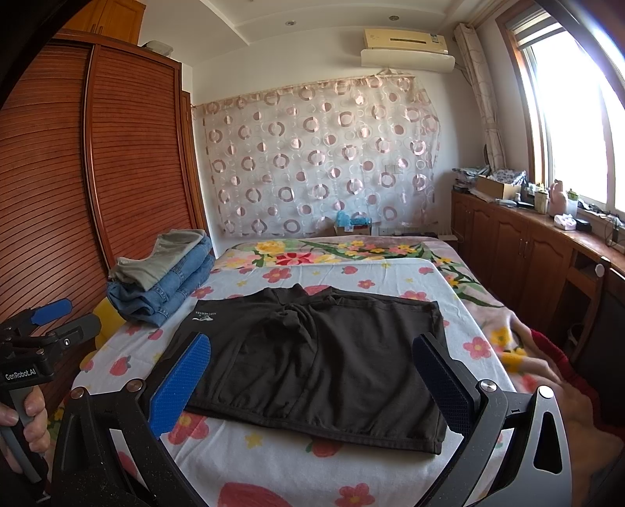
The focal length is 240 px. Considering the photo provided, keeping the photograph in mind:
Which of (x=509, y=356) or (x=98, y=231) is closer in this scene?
(x=509, y=356)

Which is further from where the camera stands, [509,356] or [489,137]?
[489,137]

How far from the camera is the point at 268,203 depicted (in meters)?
2.40

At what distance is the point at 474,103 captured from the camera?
1.54 meters

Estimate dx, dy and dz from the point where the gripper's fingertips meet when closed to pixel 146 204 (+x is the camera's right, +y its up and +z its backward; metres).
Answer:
(-0.821, 0.364, -0.900)

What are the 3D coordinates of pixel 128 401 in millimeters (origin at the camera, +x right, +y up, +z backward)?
(-57, -41, -54)

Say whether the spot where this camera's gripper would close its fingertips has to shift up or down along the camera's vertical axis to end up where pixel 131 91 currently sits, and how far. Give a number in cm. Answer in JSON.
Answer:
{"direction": "up", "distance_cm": 93.3}

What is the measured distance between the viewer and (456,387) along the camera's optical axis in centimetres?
6.9

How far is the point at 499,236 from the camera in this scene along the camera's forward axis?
1361 millimetres

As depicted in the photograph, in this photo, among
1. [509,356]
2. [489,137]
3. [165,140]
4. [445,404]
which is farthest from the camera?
[489,137]

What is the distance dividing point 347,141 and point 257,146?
862mm

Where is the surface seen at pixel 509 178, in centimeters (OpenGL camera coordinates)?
(150.3, 69.1, -134.1)

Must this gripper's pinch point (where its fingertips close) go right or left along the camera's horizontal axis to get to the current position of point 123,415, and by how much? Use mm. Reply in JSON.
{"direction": "left", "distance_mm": 55}

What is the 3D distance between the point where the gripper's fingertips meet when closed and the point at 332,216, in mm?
2321

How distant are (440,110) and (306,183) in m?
1.56

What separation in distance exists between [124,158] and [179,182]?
17.83 inches

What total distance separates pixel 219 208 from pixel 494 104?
2930mm

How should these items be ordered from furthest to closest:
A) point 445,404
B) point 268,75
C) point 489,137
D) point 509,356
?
1. point 268,75
2. point 489,137
3. point 509,356
4. point 445,404

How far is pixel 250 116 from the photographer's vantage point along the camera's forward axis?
2.09 metres

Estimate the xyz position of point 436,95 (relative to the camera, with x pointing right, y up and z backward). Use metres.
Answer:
(1.237, 1.708, -1.771)

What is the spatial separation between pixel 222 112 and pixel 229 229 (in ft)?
4.21

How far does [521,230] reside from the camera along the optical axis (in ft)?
3.60

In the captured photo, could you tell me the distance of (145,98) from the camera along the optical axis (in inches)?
34.19

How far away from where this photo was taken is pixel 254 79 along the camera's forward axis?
1.96m

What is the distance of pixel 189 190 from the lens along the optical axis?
1400mm

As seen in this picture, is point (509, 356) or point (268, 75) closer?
point (509, 356)

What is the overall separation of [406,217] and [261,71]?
6.921ft
